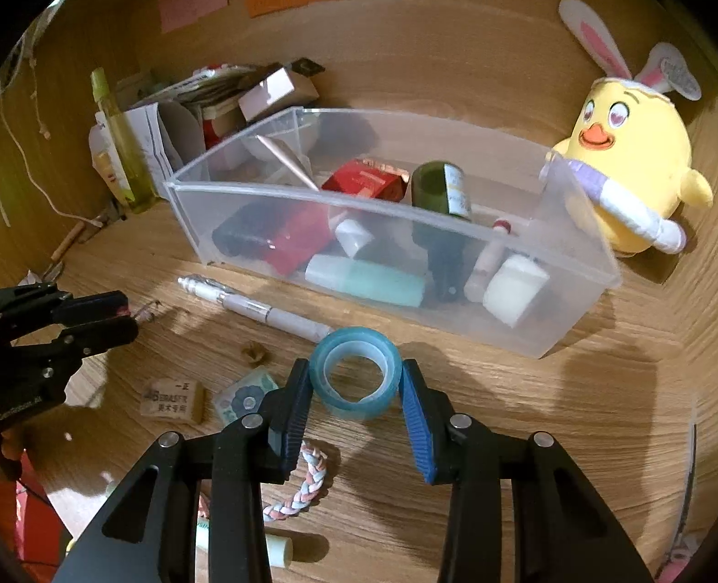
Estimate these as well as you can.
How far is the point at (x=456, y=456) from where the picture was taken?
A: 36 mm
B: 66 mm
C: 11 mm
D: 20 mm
B
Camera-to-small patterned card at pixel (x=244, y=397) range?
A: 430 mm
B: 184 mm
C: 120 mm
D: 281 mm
C
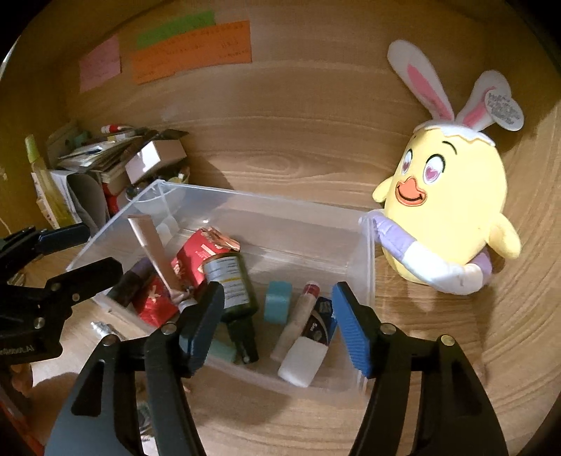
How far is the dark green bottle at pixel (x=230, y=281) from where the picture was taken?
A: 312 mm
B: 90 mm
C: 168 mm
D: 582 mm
C
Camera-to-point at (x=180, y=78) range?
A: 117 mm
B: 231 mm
B
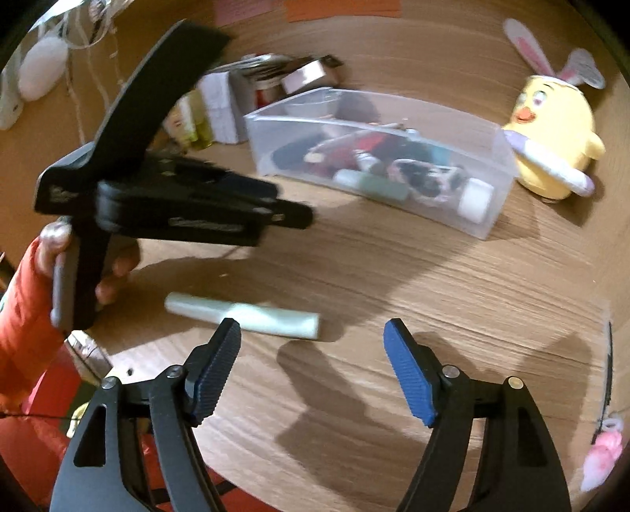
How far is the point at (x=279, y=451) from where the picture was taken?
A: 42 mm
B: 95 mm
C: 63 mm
B
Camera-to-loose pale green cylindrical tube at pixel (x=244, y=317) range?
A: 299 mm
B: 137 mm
B
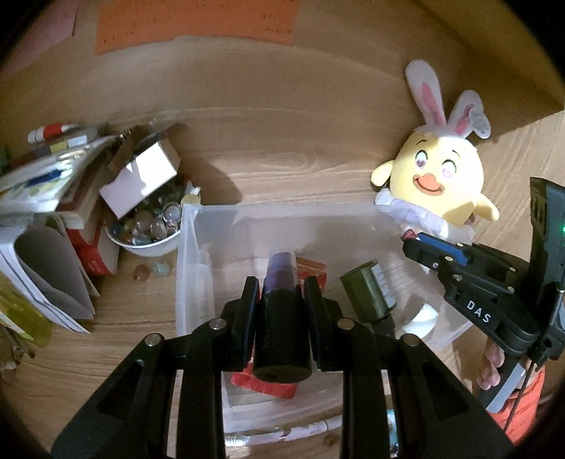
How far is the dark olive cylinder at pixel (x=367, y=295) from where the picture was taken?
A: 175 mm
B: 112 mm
A
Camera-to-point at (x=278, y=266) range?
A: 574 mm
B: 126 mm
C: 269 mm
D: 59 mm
B
